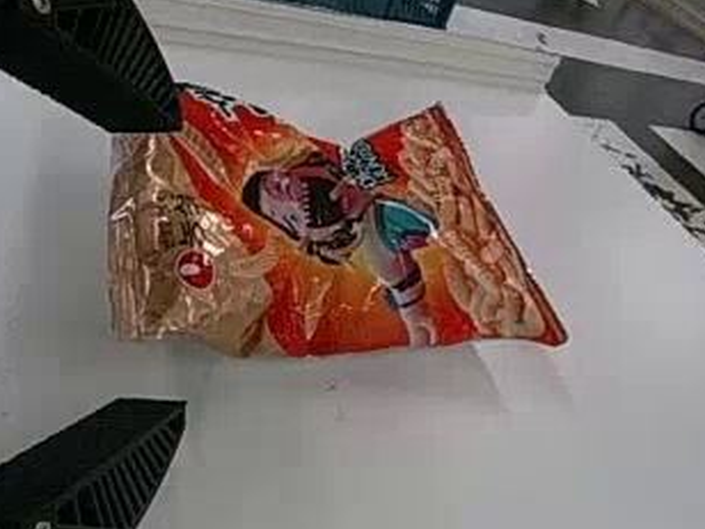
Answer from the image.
How far does point (616, 138) lie from the point of view of this shot, in cm? No need to be exact.
=> From where the picture was taken, point (616, 138) is about 264 cm away.
Less than 400 cm from the camera: is that where point (635, 113) is? True or false?
=> True
Which is closer: point (21, 200), point (172, 369)?
=> Of point (21, 200) and point (172, 369), the camera is closer to point (172, 369).
Can you tell me whether point (580, 399) or point (660, 62) is closer to the camera?
=> Point (580, 399) and point (660, 62) differ in depth, and the closer of them is point (580, 399).
20 cm: is point (33, 163) farther than that from the camera? True or false?
=> True
I want to know how far point (172, 369) is from point (33, 163). Measure in cm. No need to be exact.
=> Between point (172, 369) and point (33, 163), the distance is 15 cm.
distance point (580, 399) and point (616, 138)
Measure in cm. No need to be exact.
=> The distance from point (580, 399) to point (616, 138) is 281 cm.
